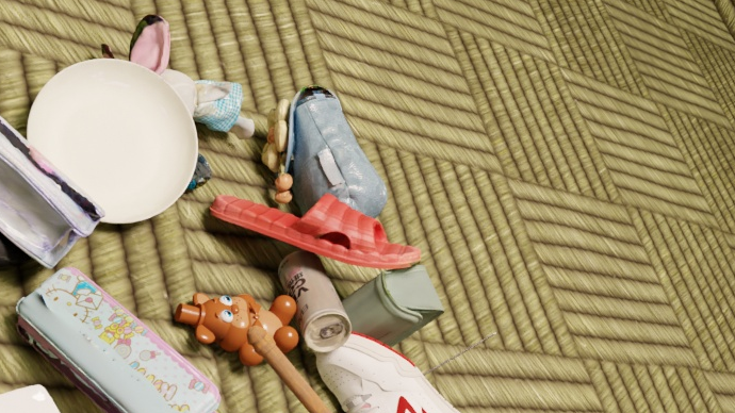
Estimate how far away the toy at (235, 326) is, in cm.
104.0
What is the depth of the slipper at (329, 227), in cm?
111.1
